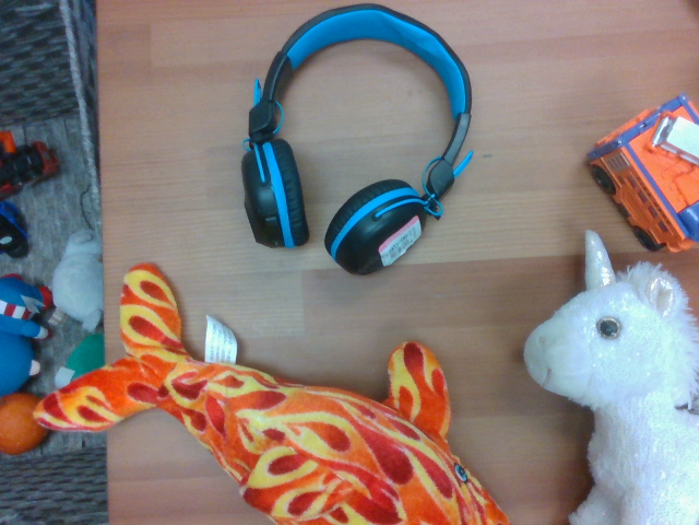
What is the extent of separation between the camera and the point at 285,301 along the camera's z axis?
1.474ft

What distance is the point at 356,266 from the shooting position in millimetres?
406

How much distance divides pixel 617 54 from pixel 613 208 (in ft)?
0.35

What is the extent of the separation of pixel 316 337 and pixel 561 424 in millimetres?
172

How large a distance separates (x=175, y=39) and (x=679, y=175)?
0.34m

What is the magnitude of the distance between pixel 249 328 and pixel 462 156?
187mm

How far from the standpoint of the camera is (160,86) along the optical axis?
46.4 cm

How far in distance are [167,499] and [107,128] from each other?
0.834 feet

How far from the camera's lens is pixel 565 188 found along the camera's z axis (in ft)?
1.47

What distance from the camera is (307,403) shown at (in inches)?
15.26

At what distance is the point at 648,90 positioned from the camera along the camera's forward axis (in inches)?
17.83

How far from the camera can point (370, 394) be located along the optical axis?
0.44m

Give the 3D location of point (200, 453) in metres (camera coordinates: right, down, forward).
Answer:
(-0.098, 0.125, 0.439)

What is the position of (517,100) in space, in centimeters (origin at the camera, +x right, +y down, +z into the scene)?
(11.5, -11.2, 45.4)

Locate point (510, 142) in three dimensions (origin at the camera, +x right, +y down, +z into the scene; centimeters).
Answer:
(11.0, -8.2, 45.2)

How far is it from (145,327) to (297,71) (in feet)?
0.67

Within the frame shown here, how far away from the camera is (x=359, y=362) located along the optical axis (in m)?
0.45

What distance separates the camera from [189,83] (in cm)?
46.4
